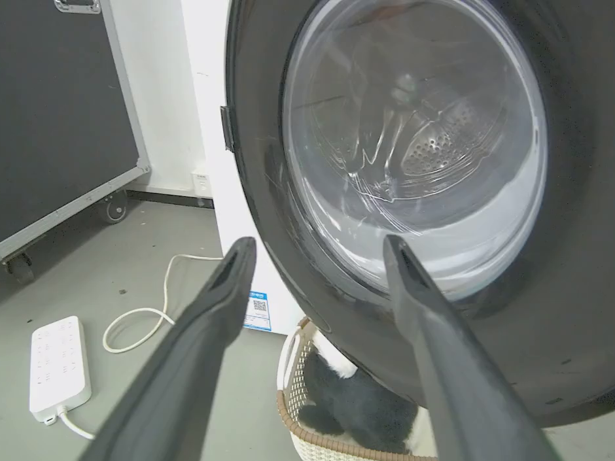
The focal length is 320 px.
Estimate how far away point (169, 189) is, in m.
1.251
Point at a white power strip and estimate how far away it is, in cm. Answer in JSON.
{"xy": [61, 388], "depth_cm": 57.8}
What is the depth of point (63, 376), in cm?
60.1
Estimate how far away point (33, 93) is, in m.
0.766
